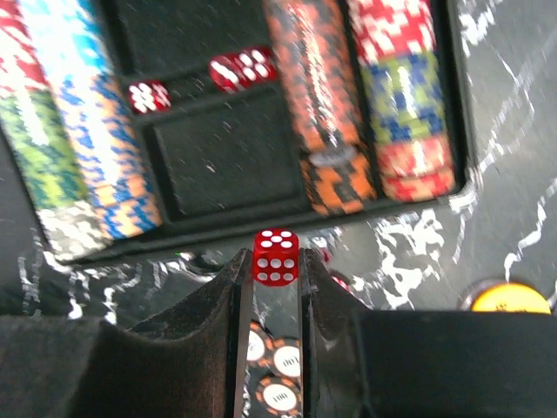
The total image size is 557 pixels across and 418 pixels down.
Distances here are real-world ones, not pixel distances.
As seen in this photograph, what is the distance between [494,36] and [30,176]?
298 millimetres

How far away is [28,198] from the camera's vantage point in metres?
0.271

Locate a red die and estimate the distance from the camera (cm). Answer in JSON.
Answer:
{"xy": [276, 256], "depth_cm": 14.4}

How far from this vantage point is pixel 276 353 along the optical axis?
0.297m

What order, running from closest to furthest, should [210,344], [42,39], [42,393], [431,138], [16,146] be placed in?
1. [42,393]
2. [210,344]
3. [431,138]
4. [42,39]
5. [16,146]

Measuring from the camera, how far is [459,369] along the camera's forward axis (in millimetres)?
30

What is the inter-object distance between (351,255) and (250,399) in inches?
6.21

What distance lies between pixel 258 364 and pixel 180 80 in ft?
0.718

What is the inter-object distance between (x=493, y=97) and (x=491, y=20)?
43 mm

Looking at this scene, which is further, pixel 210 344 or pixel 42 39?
pixel 42 39

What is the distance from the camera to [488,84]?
218 mm

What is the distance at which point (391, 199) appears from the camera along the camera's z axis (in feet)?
0.682

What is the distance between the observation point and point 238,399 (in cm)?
10.4

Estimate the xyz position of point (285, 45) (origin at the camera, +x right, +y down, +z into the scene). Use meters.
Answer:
(0.004, -0.085, 0.197)

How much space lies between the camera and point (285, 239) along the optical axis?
15.1 cm

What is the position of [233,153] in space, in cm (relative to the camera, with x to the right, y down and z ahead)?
(-3.0, -3.7, 25.7)

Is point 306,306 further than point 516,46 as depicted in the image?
No

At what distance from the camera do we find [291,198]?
0.248 metres
